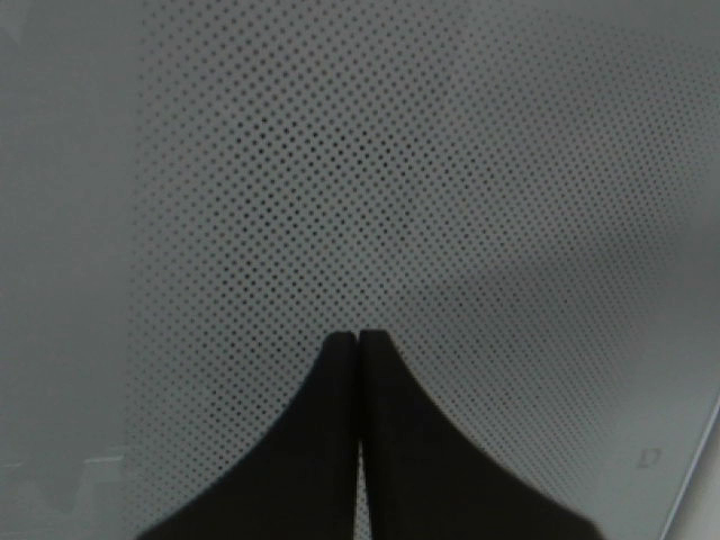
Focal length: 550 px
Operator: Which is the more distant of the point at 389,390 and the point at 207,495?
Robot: the point at 389,390
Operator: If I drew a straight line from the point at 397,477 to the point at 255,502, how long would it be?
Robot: approx. 0.7 in
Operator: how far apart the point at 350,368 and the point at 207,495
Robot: approx. 1.5 in
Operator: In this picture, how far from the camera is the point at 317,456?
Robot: approx. 2.9 in
